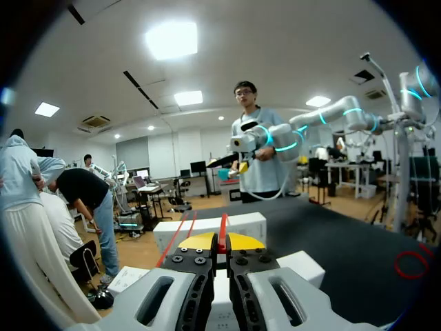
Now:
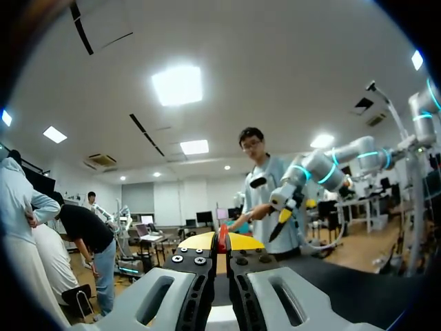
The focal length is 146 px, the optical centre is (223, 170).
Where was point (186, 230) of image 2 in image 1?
[181, 180]
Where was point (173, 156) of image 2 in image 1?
[167, 108]
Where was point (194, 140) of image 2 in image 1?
[188, 91]
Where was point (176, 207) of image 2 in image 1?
[170, 158]
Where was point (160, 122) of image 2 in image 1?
[154, 76]
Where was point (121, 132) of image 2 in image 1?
[115, 90]
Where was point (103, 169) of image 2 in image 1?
[98, 130]
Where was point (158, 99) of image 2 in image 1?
[152, 54]
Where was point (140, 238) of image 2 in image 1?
[137, 190]
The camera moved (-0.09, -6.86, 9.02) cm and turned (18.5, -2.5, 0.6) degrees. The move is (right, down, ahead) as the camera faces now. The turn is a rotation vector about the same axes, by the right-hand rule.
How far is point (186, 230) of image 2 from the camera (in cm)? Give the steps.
In image 1: (181, 180)
Lens distortion: too large to triangulate
Depth by eye: about 395.7 cm
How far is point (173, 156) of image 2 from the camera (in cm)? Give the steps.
In image 1: (167, 108)
Lens distortion: too large to triangulate
Depth by eye: about 361.1 cm
